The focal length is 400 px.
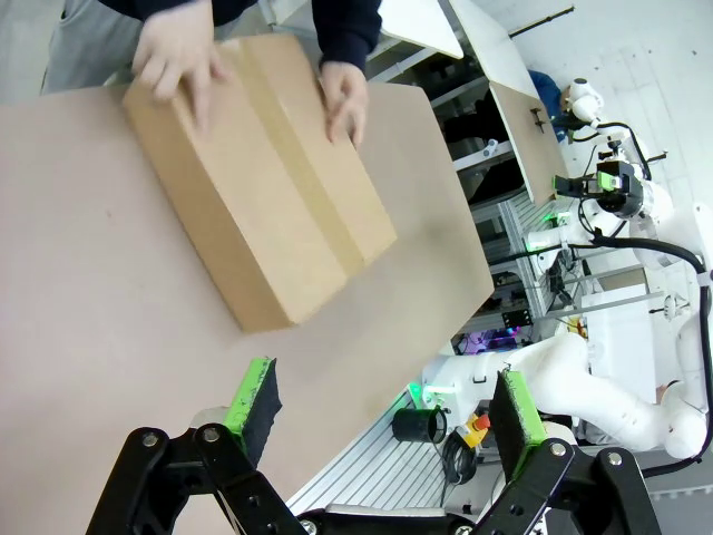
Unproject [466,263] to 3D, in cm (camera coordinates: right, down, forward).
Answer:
(26.9, -2.4, 97.6)

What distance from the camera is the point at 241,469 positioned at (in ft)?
0.28

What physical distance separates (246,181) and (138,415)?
0.946 ft

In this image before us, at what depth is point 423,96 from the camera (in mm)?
1016

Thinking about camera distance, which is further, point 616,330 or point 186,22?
point 616,330

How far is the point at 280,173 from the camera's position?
47.0 cm

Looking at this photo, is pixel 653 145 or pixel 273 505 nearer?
pixel 273 505

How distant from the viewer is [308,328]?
23.05 inches

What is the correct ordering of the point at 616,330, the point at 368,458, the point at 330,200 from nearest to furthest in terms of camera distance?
1. the point at 330,200
2. the point at 368,458
3. the point at 616,330

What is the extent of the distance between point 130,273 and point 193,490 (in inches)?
15.14

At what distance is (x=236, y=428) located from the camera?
0.341 feet

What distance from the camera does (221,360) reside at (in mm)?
474

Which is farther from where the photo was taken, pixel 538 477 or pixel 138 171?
pixel 138 171

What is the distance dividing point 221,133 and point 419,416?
720 mm

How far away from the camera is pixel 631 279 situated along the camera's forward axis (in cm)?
210.0

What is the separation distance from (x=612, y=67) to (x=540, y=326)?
80.18 inches

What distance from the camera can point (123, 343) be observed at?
38.8cm

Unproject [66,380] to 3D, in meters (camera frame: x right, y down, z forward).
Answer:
(-0.300, 0.111, 0.331)

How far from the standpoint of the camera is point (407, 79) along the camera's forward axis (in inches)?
108.38

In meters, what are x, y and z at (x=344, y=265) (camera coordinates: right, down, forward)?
(-0.016, -0.010, 0.523)

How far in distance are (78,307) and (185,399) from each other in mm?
162

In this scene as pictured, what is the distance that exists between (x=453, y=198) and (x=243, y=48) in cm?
68.1

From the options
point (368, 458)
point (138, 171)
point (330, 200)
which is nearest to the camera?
point (138, 171)
